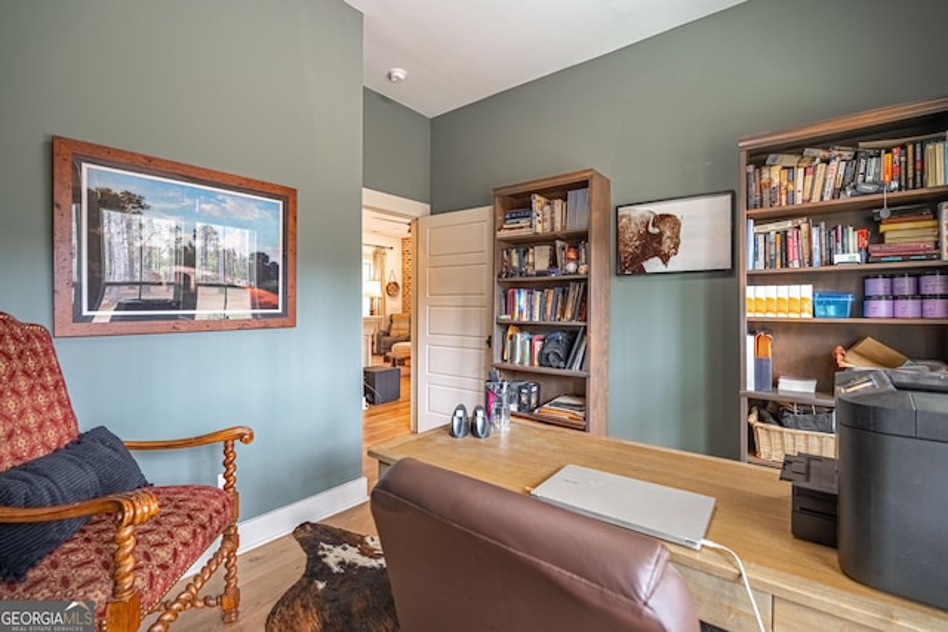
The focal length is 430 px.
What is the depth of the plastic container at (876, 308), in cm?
204.1
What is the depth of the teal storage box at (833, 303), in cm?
216.2
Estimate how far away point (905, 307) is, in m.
1.98
